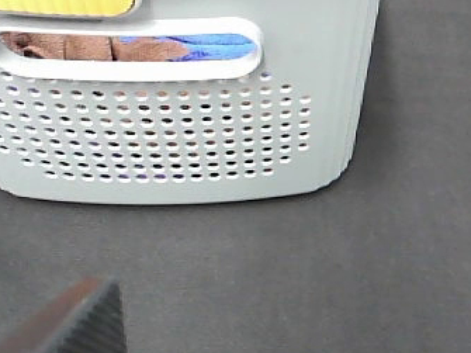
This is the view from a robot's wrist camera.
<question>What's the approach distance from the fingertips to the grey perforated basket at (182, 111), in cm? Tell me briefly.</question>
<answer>The grey perforated basket at (182, 111): 24.3 centimetres.</answer>
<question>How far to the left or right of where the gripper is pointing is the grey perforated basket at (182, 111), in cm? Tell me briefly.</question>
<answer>From here, 6.8 centimetres left.</answer>
